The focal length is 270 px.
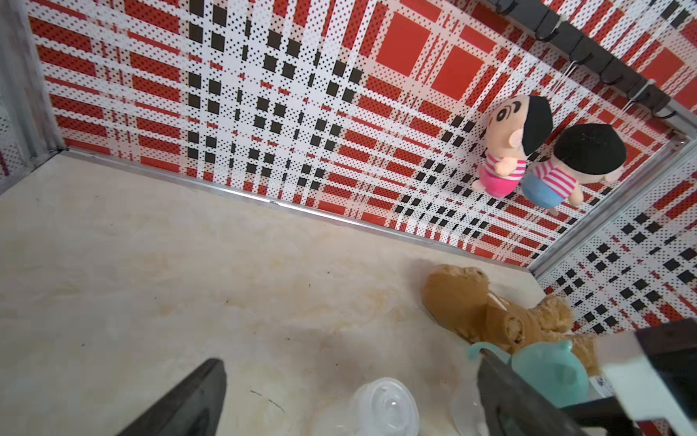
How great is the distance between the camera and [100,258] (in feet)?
1.165

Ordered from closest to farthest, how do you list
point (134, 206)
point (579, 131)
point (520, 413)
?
point (520, 413) < point (134, 206) < point (579, 131)

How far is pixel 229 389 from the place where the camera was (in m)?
0.305

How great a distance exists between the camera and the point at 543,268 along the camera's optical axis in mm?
823

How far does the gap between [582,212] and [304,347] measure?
816mm

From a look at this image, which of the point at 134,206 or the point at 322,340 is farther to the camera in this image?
the point at 134,206

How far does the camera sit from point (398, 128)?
1.788 feet

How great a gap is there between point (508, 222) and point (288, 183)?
60.4cm

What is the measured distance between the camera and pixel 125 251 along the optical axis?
1.229 ft

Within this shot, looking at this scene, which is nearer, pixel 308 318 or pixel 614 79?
pixel 308 318

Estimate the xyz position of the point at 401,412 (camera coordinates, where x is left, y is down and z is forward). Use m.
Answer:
(-0.045, 0.154, 0.224)

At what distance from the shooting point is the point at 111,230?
0.389 meters

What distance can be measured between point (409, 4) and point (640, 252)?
29.89 inches

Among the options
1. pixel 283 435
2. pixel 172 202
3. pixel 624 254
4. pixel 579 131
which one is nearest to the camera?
pixel 283 435

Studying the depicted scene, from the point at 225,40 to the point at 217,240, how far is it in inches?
11.67

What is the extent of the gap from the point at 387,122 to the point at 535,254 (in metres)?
0.635

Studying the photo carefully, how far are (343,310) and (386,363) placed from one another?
0.327ft

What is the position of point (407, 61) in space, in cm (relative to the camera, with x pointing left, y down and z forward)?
(-10.2, -25.3, 46.3)

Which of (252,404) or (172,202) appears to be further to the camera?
(172,202)

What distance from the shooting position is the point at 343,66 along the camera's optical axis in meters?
0.459

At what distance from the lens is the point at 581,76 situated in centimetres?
50.2

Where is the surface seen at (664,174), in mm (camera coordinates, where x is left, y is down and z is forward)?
(-743, -97, 621)

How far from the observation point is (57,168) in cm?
42.9
